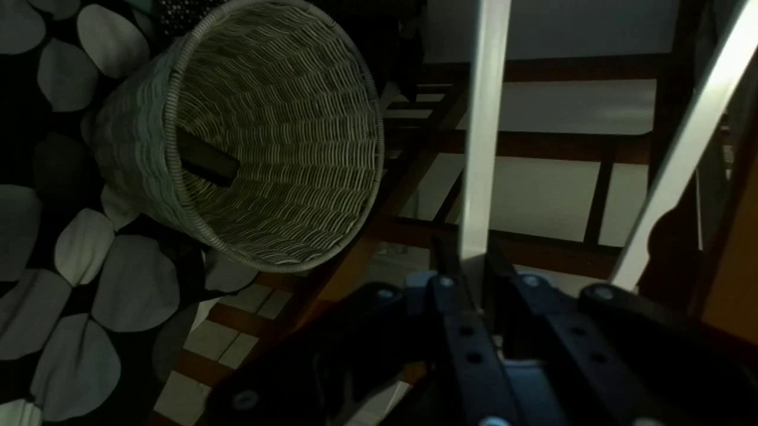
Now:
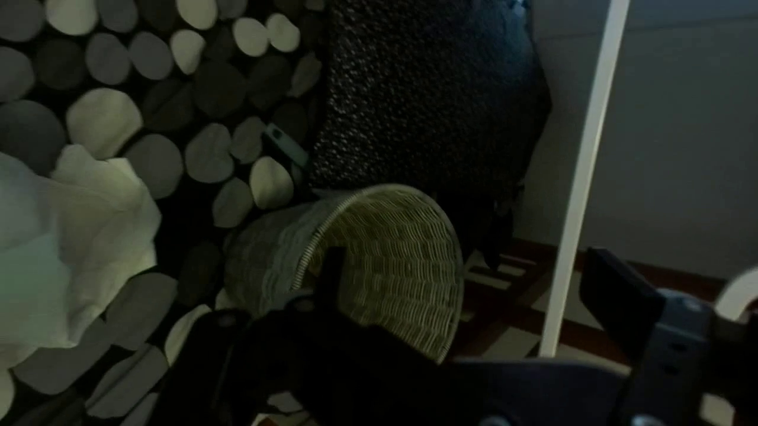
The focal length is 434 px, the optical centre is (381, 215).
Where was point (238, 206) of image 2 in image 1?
[79, 79]
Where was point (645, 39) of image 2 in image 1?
out of view
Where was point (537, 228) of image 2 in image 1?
[449, 46]
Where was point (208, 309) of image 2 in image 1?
[96, 212]
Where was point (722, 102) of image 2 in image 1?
out of view
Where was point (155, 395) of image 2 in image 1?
[69, 318]
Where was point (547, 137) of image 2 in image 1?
out of view
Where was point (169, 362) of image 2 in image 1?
[70, 280]
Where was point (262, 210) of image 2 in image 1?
[116, 80]
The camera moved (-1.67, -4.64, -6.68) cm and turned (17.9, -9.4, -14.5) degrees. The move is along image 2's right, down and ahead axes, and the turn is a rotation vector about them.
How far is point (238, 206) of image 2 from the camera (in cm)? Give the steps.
In image 1: (79, 79)
Lens distortion: small
Without the rotation = (79, 79) rotated by (-17.9, 9.4, 14.5) degrees = (210, 171)
Shift in y = 171 - 206 = -35 px
Pixels from centre = 171 - 215 = -44 px
Depth = (focal length * move down - pixels from centre * move ahead) / shift = (434 * (-4.64) - (-44) * (-6.68)) / (-35) = (-2013.76 - 293.92) / (-35) = -2307.68 / (-35) = 65.9 cm
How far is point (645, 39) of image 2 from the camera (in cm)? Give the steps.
In image 1: out of view, so can't triangulate
Depth by eye ≈ 116.3 cm
